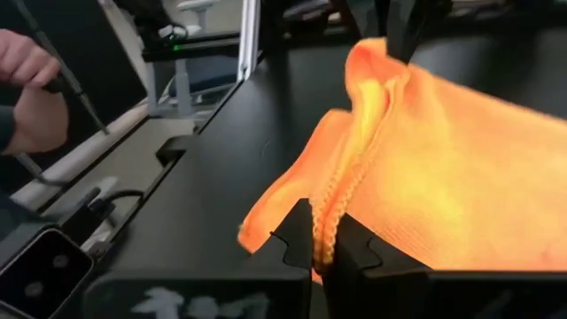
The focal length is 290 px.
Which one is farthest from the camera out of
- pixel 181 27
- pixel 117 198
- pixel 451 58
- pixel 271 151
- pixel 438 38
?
pixel 181 27

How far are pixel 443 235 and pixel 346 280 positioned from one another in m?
0.116

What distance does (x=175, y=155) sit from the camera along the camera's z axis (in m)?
0.298

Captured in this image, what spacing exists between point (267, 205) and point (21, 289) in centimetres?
15.1

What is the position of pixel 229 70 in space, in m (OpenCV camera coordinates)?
(-0.257, -0.416, 1.318)

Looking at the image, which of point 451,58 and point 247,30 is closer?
point 451,58

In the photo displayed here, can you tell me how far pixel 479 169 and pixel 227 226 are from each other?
0.174 metres

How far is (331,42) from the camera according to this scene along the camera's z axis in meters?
0.465

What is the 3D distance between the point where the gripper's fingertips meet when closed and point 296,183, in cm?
11.5

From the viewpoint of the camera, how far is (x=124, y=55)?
2259 millimetres

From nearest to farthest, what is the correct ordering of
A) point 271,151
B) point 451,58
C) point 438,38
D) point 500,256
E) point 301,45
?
point 500,256 < point 271,151 < point 451,58 < point 438,38 < point 301,45

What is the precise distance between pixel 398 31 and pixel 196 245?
0.196 metres

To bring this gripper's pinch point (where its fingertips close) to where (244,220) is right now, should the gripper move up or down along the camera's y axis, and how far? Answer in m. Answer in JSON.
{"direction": "down", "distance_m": 0.025}

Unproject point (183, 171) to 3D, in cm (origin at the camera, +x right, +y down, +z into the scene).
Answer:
(-9.6, 1.0, 27.1)

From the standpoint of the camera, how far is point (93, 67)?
208.3 centimetres

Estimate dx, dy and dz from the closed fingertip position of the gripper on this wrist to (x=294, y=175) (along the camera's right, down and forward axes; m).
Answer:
(-0.003, -0.006, 0.125)

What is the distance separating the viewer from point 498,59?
0.326 metres

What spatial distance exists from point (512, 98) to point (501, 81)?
3.6 cm

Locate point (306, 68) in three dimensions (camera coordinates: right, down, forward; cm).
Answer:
(3.0, -13.1, 40.8)

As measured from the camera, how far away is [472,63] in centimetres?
33.2

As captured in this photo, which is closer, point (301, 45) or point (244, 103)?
point (244, 103)

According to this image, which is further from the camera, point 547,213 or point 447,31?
point 447,31

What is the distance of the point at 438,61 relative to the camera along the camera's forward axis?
348mm

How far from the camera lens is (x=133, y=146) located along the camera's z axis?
1.939m

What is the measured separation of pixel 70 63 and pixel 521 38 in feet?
8.004

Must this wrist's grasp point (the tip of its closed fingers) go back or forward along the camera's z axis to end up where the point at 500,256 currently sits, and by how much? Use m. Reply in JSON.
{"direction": "forward", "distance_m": 0.041}

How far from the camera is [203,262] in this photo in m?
0.191
